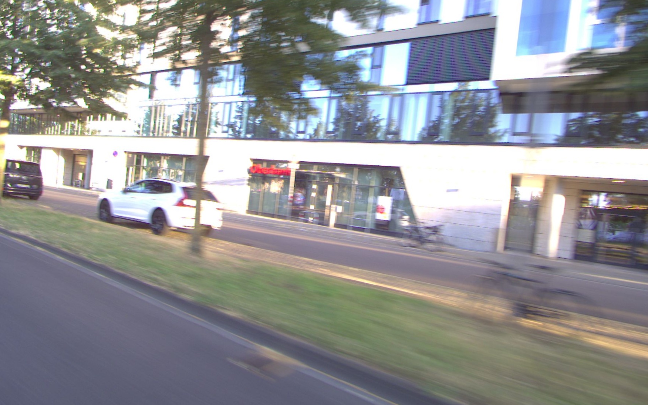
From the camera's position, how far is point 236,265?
720 centimetres

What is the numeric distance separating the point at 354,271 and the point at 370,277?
0.65 metres

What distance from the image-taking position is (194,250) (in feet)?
23.3

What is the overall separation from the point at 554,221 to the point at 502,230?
7.57ft

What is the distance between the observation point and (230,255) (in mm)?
8394

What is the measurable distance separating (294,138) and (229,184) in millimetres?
5754

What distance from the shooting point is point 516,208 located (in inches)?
716

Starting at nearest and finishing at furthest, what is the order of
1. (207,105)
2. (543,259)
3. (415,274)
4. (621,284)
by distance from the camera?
(207,105) < (415,274) < (621,284) < (543,259)

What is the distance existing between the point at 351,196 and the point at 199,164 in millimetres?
14055

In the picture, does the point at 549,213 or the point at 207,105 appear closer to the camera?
the point at 207,105

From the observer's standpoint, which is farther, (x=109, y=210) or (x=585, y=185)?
(x=585, y=185)

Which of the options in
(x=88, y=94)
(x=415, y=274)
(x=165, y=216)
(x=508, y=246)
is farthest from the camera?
(x=508, y=246)

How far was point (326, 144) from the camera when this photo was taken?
20.9 metres

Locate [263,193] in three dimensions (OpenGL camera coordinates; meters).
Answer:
(-3.88, 0.54, -23.26)

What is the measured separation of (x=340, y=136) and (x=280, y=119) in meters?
13.3

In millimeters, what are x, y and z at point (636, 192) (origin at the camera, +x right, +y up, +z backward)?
(13292, 393, -15905)

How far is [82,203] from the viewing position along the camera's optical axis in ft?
62.5

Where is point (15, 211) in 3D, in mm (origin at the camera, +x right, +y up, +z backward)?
(-9501, -256, -10990)

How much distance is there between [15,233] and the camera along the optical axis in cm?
790

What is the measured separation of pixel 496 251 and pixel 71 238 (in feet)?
50.4

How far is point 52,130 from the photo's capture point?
122 feet

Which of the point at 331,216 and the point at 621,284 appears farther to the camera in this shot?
the point at 331,216

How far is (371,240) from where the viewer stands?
51.7 ft
